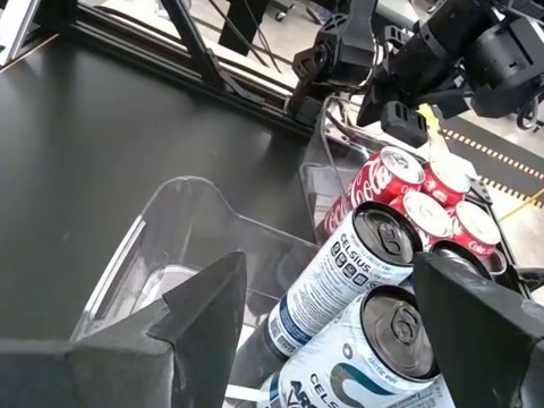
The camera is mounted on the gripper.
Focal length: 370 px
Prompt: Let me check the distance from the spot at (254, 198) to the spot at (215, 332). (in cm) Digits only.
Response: 37.2

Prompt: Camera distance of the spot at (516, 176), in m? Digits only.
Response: 3.027

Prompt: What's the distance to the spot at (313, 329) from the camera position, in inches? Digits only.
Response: 11.2

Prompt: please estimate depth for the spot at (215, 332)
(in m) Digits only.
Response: 0.082

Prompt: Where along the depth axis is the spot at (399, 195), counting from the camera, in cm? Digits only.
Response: 35.9

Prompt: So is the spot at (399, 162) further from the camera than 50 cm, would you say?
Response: no

